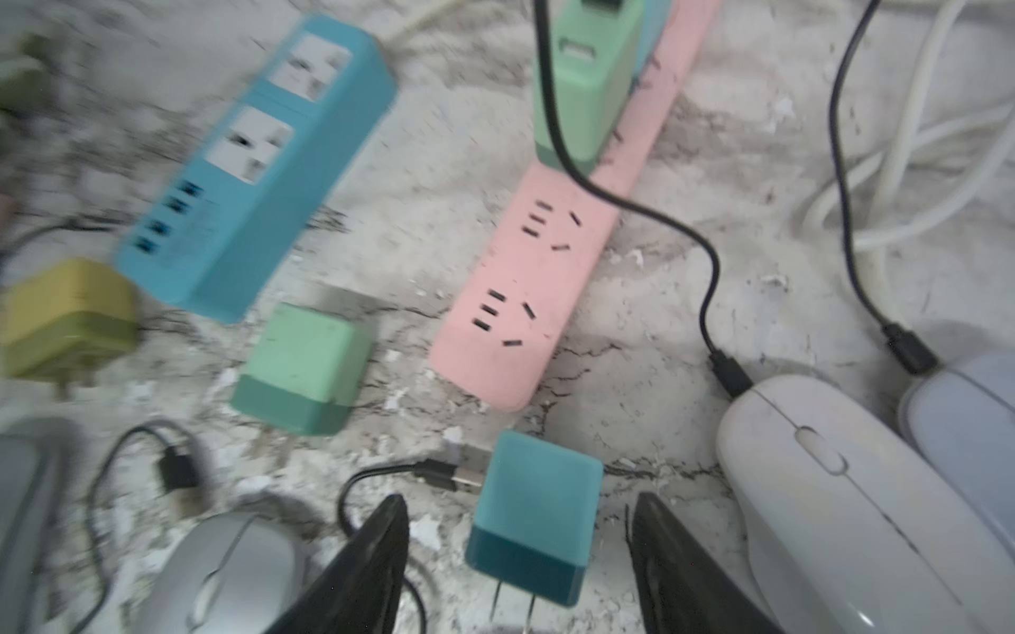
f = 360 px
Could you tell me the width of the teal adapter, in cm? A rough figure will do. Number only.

4

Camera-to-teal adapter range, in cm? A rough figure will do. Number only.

12

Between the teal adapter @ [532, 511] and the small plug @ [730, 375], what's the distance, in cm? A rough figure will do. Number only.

10

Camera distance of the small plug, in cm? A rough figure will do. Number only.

15

